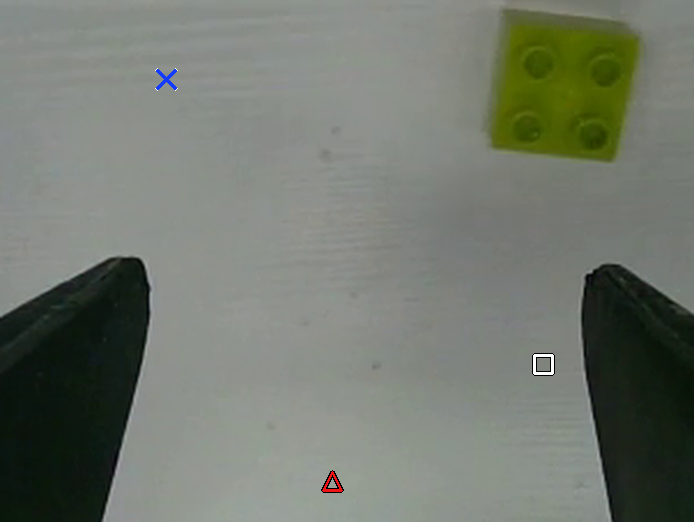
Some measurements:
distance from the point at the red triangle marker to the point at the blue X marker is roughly five inches
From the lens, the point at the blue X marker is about nine inches away.
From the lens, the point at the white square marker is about ten inches away.
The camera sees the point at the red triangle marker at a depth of eleven inches.
